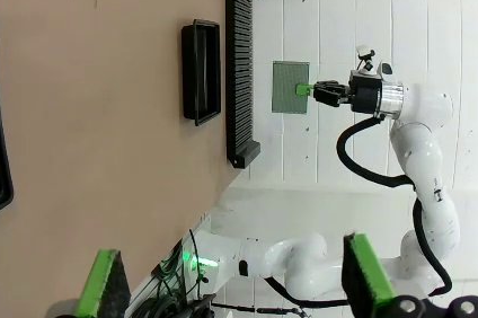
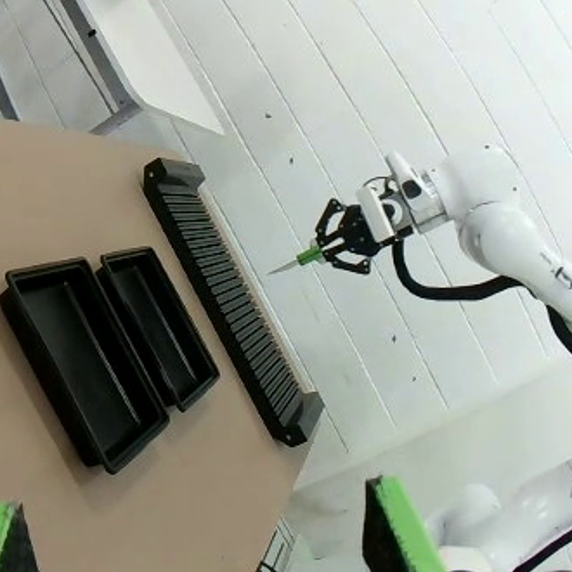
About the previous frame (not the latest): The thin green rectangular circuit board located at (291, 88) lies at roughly 88.6 centimeters from the camera.
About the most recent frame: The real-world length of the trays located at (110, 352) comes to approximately 19.1 centimeters.
